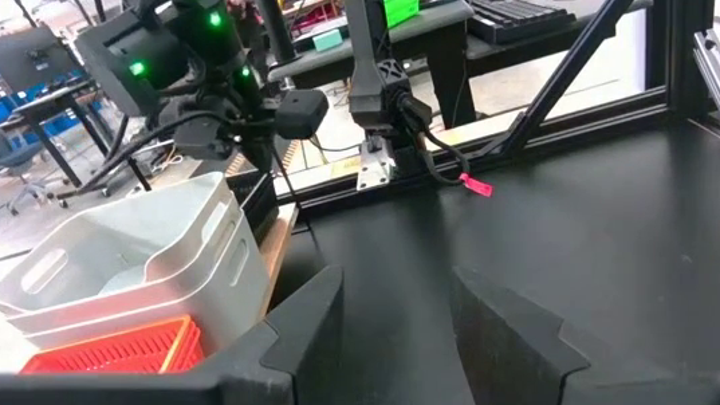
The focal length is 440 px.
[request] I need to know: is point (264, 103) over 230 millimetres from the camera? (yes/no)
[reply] Yes
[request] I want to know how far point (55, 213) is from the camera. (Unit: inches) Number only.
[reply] 150.5
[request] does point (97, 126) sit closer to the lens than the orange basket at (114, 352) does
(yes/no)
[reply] No
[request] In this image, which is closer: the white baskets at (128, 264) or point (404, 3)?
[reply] white baskets at (128, 264)
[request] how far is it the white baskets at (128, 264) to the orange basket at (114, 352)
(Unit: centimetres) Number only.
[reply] 15.4
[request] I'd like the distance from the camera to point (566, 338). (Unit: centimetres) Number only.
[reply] 6.7
